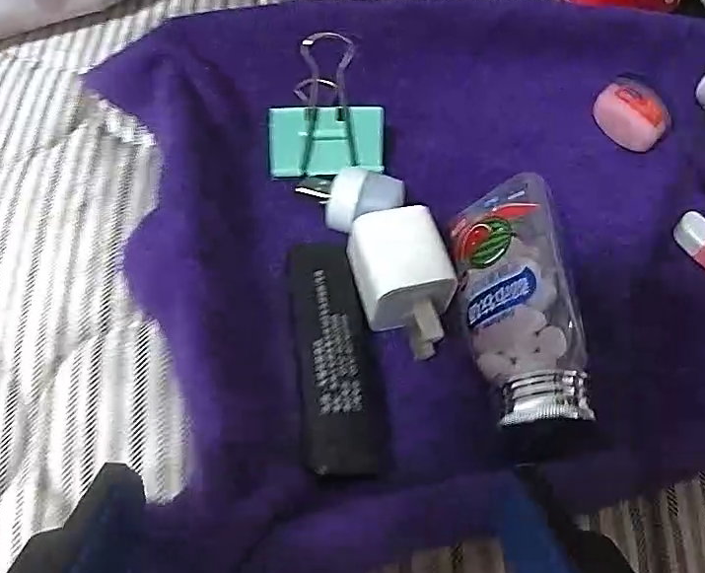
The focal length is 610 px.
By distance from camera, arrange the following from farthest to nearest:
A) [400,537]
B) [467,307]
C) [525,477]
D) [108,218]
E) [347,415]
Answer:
[108,218], [467,307], [347,415], [400,537], [525,477]

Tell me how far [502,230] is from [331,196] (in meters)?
0.056

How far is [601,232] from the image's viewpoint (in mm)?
229

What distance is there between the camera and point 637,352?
0.663ft

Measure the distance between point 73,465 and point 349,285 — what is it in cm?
10.4

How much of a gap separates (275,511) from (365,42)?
0.197m

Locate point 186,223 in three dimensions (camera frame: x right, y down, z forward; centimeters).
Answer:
(-4.9, -1.9, 17.4)

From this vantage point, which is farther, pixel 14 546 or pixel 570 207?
pixel 570 207

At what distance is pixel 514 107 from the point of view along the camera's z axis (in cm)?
26.1

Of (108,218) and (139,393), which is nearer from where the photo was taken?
(139,393)

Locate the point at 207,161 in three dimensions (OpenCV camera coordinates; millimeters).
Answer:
(-49, -43, 199)

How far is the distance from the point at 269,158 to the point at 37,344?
0.109 meters

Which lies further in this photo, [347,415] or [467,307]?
[467,307]

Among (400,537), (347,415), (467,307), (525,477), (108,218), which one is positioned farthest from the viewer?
(108,218)

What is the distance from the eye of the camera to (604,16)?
0.873 ft

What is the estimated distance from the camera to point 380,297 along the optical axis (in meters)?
0.175

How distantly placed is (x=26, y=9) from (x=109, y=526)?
26.5cm

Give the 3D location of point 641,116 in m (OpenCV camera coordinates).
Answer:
(0.131, -0.077, 0.245)

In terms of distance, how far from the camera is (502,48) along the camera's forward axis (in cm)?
26.4

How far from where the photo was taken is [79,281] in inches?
7.92

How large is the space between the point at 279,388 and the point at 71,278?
9.0cm

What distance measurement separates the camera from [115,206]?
0.220m

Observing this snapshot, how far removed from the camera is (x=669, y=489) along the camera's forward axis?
179 millimetres
